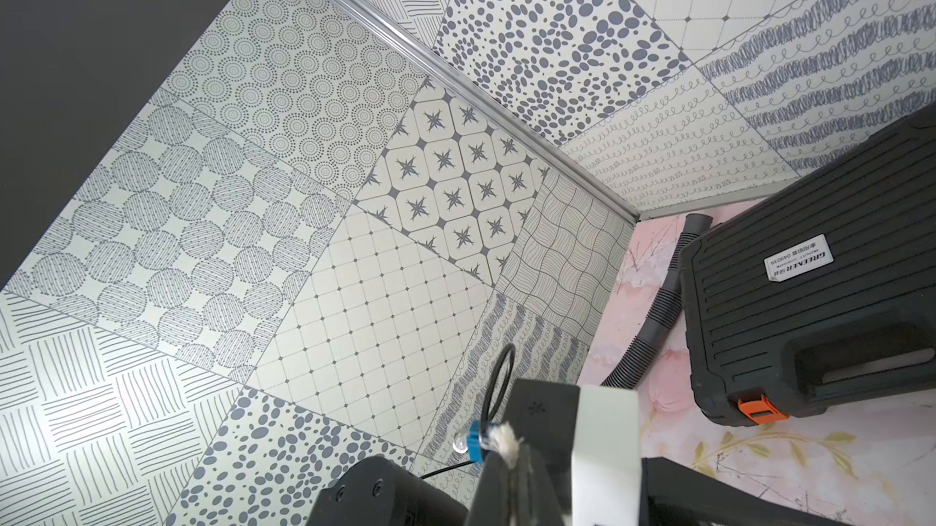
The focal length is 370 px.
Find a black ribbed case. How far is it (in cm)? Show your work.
Pixel: (871, 283)
Endpoints: (847, 152), (887, 395)
Span in pixels = sqrt((887 - 847)**2 + (395 - 152)**2) = 246 px
Actual span ~ 28.0 cm
Depth = focal length * actual span / span in pixels = 370 * 28.0 / 246 = 42.1 cm
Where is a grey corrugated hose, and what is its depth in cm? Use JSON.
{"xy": [655, 335], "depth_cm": 66.9}
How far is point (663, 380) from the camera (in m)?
0.647
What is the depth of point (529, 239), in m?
0.875
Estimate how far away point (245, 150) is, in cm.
65.9
